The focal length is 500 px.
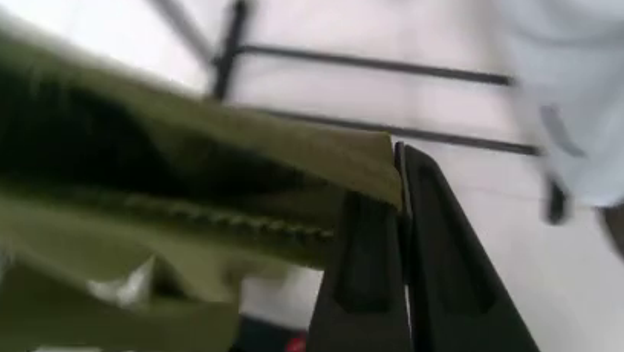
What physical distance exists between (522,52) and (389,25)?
0.485 m

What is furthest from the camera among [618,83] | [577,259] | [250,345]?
[577,259]

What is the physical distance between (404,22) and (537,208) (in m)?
0.492

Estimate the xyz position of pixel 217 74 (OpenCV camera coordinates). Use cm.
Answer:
(-19.7, -21.7, 106.2)

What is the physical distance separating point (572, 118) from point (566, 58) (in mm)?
97

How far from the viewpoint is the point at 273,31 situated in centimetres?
111.8

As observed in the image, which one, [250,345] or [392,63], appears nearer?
[250,345]

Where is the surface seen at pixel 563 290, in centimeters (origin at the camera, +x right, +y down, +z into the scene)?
(48.3, 21.8, 90.2)

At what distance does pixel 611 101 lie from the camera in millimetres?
534

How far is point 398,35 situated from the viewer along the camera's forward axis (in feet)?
3.510

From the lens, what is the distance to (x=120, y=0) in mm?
1191

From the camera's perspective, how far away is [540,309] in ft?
2.956

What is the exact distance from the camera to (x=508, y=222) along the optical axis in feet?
3.100

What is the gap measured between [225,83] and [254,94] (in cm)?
6.7

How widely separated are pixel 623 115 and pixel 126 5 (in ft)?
3.549

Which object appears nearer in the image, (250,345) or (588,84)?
(588,84)

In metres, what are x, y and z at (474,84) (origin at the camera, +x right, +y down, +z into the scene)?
(0.345, -0.192, 1.010)

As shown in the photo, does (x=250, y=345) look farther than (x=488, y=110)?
No

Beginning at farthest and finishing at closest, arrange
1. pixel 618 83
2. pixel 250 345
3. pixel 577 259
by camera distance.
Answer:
pixel 577 259
pixel 250 345
pixel 618 83

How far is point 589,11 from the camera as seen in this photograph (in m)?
0.451

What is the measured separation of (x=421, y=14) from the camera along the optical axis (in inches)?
42.24

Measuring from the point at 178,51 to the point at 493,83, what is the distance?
701mm

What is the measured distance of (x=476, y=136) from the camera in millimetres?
989
